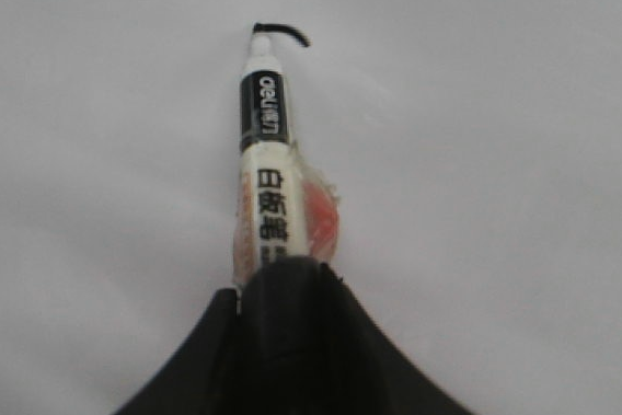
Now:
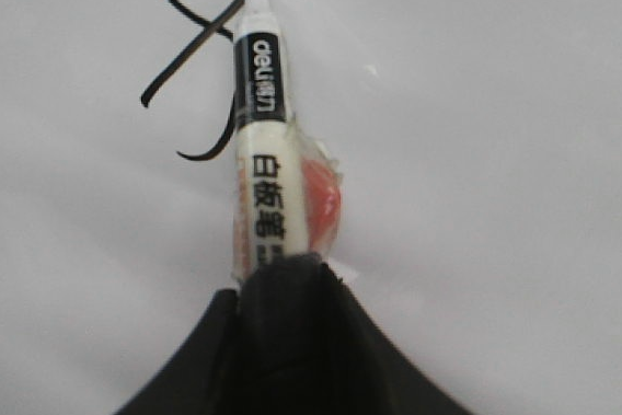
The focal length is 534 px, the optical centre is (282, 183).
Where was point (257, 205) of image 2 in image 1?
moved
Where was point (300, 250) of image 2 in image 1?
moved
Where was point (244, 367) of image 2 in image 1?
on the gripper
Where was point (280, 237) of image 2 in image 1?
moved
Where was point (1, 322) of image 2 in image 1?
[33, 375]
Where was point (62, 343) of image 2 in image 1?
[92, 398]
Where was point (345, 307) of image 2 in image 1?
on the gripper
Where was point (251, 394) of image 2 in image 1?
on the gripper
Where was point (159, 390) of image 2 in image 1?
on the gripper
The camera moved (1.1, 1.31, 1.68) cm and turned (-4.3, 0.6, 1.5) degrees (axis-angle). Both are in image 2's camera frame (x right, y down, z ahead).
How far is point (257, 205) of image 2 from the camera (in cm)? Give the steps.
In image 1: it moved, so can't triangulate
Estimated depth ≈ 12.7 cm
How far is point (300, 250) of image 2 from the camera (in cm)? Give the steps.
In image 1: it moved, so can't triangulate
Estimated depth ≈ 12.3 cm
